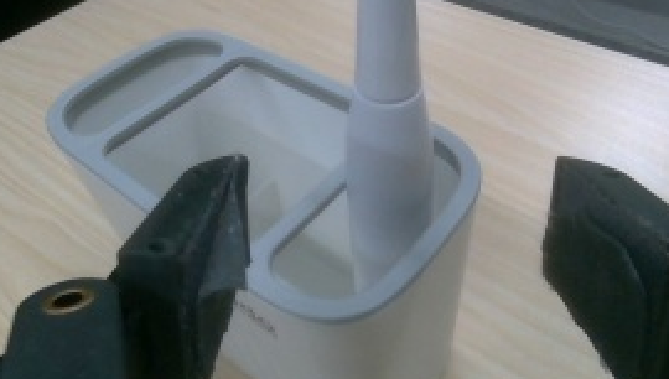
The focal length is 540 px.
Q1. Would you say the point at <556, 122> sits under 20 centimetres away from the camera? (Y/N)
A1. N

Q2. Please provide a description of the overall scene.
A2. A white holder with a grey rim and several compartments rests on a light wood-grain surface. A pale, tapered object resembling an electric toothbrush stands in one of the compartments. Two dark gripper fingers are visible in the foreground.

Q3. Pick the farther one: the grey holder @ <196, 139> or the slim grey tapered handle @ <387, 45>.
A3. The grey holder, it's more distant.

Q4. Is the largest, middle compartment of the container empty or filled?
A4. It appears empty.

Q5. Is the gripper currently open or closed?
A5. The gripper is open.

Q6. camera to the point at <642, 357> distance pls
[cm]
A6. 7.3 centimetres or so.

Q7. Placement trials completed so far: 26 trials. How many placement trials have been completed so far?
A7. 26 trials.

